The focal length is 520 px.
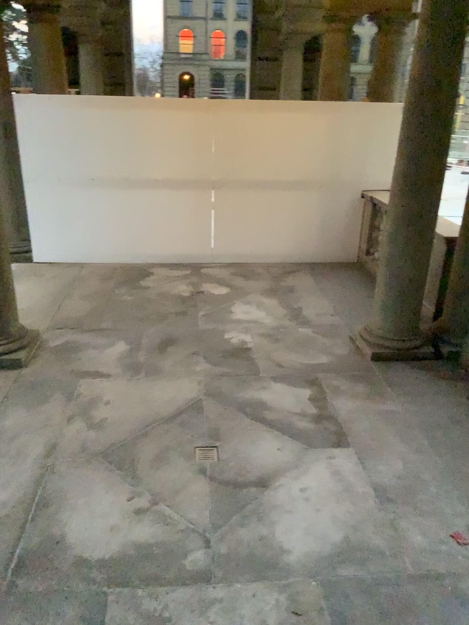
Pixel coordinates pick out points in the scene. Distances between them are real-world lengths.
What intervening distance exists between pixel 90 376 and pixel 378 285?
260cm

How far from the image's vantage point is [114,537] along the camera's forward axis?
2715mm

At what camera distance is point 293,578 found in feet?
8.25

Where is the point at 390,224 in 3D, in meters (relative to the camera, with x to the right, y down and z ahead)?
(1.33, -0.69, 4.38)

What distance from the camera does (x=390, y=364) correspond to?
456cm

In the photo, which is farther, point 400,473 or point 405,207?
point 405,207

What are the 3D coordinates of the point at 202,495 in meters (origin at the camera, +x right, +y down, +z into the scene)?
(-0.18, 1.11, 3.02)

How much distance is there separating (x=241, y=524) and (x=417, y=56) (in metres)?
3.51

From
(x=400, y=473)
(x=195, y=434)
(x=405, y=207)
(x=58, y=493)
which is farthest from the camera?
(x=405, y=207)

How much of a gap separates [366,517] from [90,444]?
1.79m

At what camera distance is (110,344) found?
4.82 meters

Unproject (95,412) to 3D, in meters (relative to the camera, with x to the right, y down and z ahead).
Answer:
(-1.01, 0.78, 3.78)

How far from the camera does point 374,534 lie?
9.07 ft

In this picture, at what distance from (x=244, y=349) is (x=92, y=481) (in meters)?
2.05

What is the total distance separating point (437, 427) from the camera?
368cm

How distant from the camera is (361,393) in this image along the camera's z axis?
4.10 meters

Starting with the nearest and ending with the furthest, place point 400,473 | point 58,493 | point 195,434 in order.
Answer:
point 58,493, point 400,473, point 195,434

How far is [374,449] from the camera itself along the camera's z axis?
3.44m

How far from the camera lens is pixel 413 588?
2.47 meters

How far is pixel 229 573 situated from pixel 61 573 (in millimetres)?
814

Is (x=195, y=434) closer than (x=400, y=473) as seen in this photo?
No

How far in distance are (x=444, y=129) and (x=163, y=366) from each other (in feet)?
9.66
